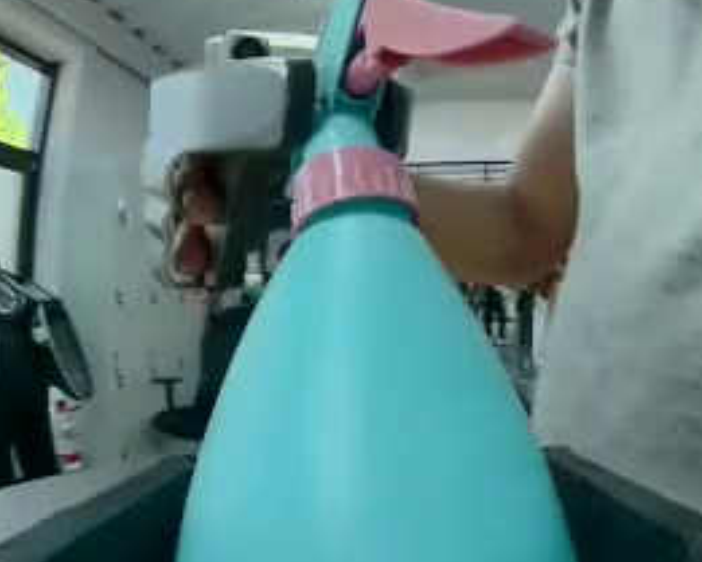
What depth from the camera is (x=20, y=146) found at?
202.2 centimetres

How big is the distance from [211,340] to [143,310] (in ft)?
2.299

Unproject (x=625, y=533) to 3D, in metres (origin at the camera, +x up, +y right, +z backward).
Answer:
(-0.077, 0.081, -0.097)

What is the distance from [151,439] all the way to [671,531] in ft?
9.004

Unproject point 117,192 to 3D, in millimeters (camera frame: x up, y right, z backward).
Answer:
(470, -1272, -2002)

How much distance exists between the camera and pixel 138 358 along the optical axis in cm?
222.8

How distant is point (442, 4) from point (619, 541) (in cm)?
270.8

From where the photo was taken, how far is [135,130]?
2.633m

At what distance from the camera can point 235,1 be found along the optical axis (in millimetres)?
2088

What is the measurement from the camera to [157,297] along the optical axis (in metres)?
2.381

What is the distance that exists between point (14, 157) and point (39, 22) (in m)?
0.792

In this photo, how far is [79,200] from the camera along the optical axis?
6.721ft

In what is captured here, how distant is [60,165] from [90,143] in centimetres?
24.9

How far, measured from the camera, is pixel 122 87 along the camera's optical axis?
244.9 centimetres

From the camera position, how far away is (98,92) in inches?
88.66

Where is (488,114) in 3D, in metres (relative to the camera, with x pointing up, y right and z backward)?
(1.393, 1.146, -3.122)

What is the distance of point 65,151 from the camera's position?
208.7 cm
